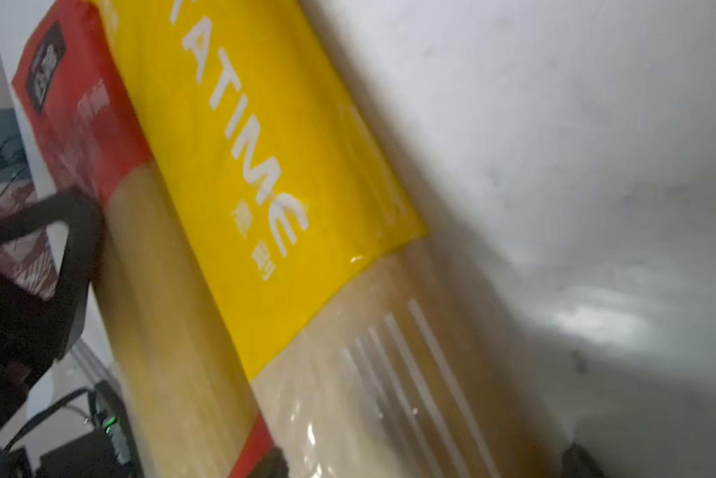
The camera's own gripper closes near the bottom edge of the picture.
The Euclidean distance from the gripper fingertips to the top yellow pack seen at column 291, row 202 is 2.4 inches.
